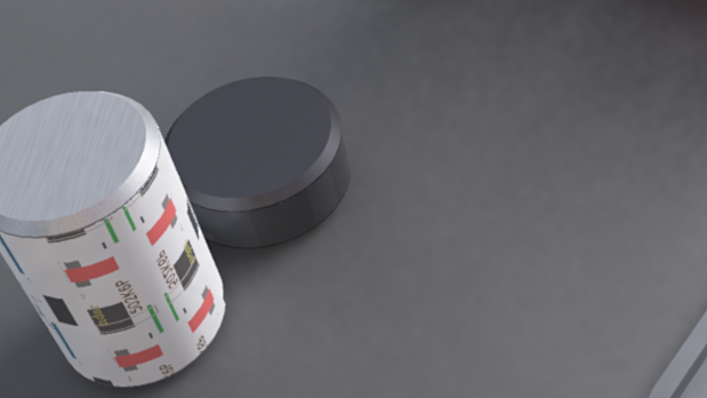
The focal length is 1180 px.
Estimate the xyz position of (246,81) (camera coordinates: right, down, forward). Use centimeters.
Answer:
(-5.2, -5.6, 57.1)

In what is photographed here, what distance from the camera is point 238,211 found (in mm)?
523

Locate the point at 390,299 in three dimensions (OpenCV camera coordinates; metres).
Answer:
(0.016, 0.044, 0.516)

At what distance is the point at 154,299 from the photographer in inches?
18.50

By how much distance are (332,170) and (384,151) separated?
0.046 m

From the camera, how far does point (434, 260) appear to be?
52.6 cm

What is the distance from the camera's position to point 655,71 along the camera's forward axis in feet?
1.903

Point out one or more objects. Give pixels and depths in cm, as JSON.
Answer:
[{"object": "can", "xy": [101, 236], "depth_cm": 43.4}]

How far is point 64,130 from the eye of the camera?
457 millimetres

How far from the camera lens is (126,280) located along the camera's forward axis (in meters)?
0.455

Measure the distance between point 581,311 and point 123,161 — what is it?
0.653 ft

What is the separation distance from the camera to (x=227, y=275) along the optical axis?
1.773 feet

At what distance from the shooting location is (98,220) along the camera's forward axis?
429 mm

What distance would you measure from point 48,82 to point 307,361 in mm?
246
